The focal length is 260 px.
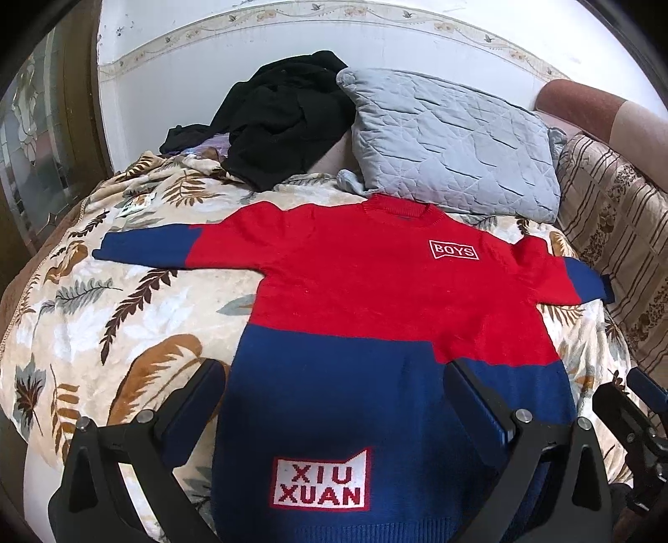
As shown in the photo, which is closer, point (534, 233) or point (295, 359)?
point (295, 359)

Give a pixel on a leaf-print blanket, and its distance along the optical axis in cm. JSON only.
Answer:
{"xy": [125, 318], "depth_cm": 24.8}

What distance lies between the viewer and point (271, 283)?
1.009 feet

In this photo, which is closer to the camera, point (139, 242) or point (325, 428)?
point (325, 428)

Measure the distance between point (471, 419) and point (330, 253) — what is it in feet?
0.987

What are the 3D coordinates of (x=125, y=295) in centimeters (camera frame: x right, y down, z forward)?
(-29.1, 1.2, 27.4)

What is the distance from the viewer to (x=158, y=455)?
0.046m

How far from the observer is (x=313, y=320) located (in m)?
0.275

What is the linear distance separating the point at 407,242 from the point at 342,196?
167 millimetres

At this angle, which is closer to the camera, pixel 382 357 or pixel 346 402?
pixel 346 402

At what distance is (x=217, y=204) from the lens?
461 millimetres

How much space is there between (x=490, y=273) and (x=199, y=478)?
1.488 feet

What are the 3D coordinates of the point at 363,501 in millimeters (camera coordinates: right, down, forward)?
(23, 164, 144)

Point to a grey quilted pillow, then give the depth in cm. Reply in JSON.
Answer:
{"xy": [451, 142], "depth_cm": 43.1}

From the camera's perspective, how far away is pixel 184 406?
7.0 cm

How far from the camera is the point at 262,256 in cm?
33.6

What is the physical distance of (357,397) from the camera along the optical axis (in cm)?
21.5

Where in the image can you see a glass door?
(34, 138)

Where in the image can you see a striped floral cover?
(618,234)

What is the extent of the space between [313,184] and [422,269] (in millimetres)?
316

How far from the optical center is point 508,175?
17.31 inches
